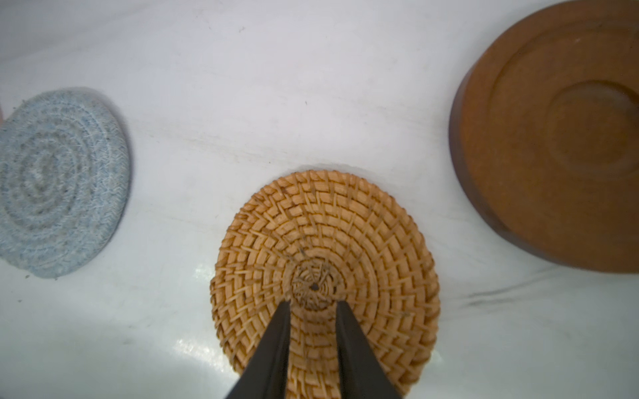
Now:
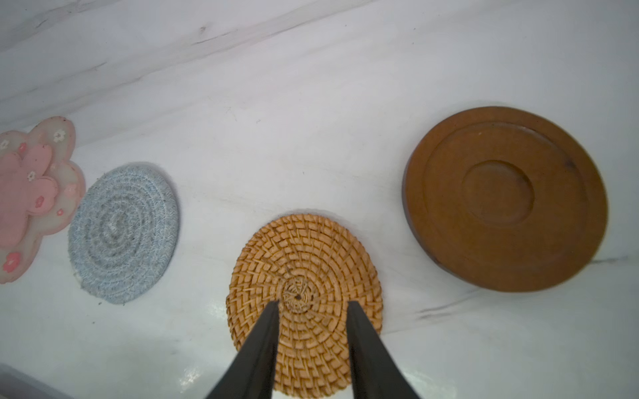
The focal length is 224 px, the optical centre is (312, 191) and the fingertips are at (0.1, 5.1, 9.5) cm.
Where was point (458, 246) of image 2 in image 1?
[535, 205]
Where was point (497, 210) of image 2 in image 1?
[594, 155]
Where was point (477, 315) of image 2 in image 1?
[550, 301]
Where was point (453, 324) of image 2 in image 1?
[515, 313]
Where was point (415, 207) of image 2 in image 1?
[475, 149]
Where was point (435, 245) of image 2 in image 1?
[502, 205]
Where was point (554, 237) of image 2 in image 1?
out of view
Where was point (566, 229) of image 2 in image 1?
out of view
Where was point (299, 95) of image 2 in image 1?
out of view
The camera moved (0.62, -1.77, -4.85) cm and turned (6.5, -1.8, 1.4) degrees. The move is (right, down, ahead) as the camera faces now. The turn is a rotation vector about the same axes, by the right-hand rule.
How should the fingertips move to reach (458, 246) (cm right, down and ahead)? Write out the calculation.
Same point in image 1: (535, 205)
Lens distortion: small
Corrected for the turn = (535, 205) rotated by (-6.5, 1.8, -1.4) degrees = (553, 226)
Parallax in x = 553 − 458 = 95 px
Pixels from centre = 553 − 312 = 241 px
Depth = (focal length × move right − pixels from centre × move ahead) / parallax = (224 × 0.62 − 241 × (-4.85)) / 95 = (138.88 − (-1168.85)) / 95 = 1307.73 / 95 = 13.8 cm
Right of the camera ≈ 9.1 cm
Down from the camera ≈ 3.2 cm
From the fingertips = (right, down, depth) − fingertips = (9.1, 3.2, 13.8) − (0.1, 5.1, 9.5) = (9.0, -1.9, 4.3) cm
Would closing now pinch that exact spot? no
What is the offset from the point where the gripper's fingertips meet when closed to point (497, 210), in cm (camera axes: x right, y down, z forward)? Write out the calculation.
Same point in image 1: (594, 155)
Lens distortion: small
Corrected for the turn = (594, 155) rotated by (-6.5, 1.8, -1.4) degrees = (608, 173)
Parallax in x = 608 − 497 = 111 px
Pixels from centre = 608 − 312 = 296 px
Depth = (focal length × move right − pixels from centre × move ahead) / parallax = (224 × 0.62 − 296 × (-4.85)) / 111 = (138.88 − (-1435.6)) / 111 = 1574.48 / 111 = 14.2 cm
Right of the camera = (x − centre x) × depth / focal length = (497 − 312) × 14.2 / 224 = 11.7 cm
Down from the camera = (y − centre y) × depth / focal length = (210 − 191) × 14.2 / 224 = 1.2 cm
From the fingertips = (right, down, depth) − fingertips = (11.7, 1.2, 14.2) − (0.1, 5.1, 9.5) = (11.6, -3.9, 4.7) cm
Would closing now pinch that exact spot? no
